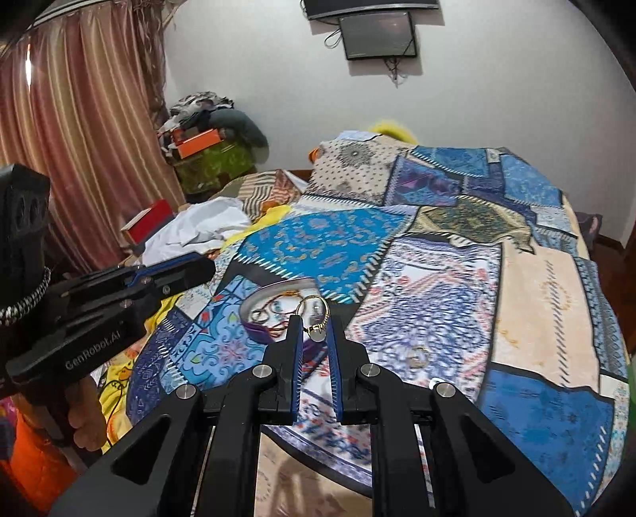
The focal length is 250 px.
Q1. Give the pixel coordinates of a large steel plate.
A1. I can't spot any large steel plate.

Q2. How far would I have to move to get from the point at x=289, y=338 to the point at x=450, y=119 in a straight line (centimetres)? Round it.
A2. roughly 151 centimeters

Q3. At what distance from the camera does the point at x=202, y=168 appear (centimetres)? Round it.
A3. roughly 144 centimeters

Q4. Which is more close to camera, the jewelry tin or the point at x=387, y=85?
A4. the jewelry tin

